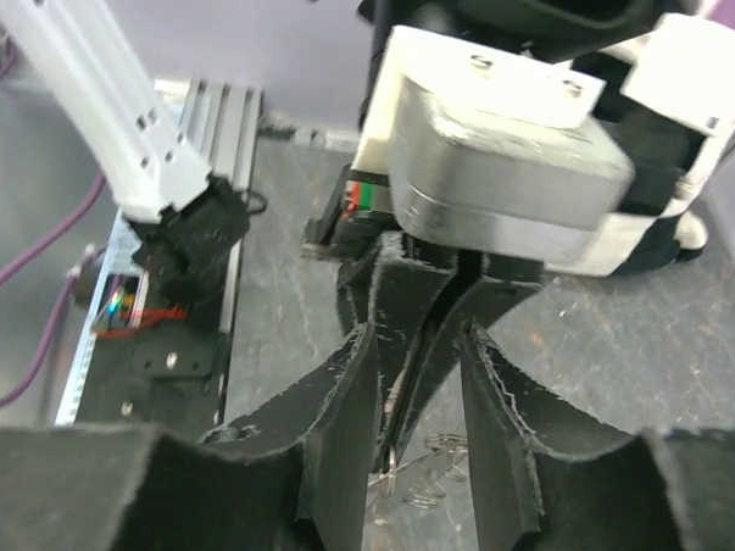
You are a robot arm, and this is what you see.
Camera distance of the surface at (651, 56) in inches?
4.0 in
Camera distance of the surface at (731, 422) in inches?
23.1 in
Camera distance of the surface at (711, 329) in inches?
25.7 in
Camera distance of the surface at (478, 318) in inches?
6.8 in
Camera distance of the surface at (301, 23) in inches?
25.7 in
Camera distance of the surface at (177, 120) in inches?
26.8 in
